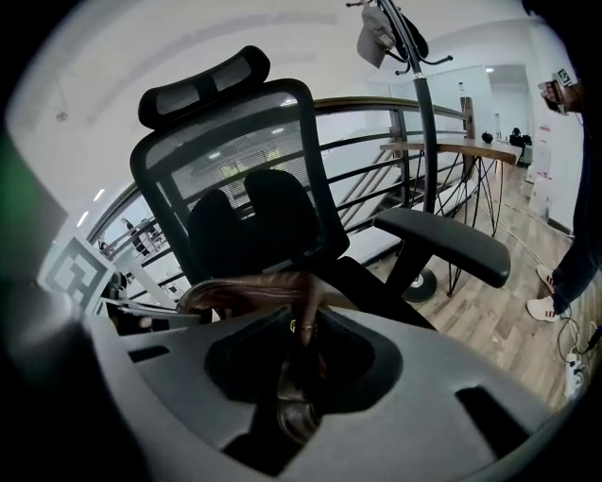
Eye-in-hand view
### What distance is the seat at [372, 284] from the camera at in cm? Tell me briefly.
Estimated at 35 cm.

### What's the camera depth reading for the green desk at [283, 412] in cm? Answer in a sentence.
I can't spot any green desk.

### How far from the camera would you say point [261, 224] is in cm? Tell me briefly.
Maybe 33 cm.

